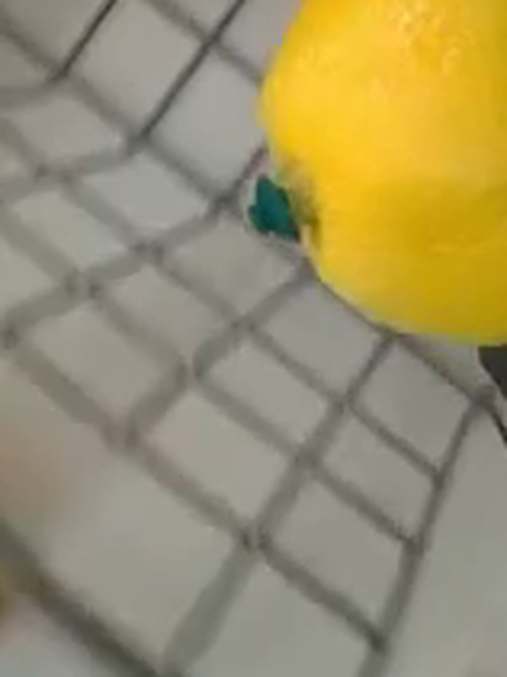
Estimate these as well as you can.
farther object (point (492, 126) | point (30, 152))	point (30, 152)
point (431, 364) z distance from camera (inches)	9.5
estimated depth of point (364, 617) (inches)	10.2
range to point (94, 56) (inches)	9.7
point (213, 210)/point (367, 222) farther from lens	point (213, 210)
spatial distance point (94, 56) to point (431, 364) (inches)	4.2
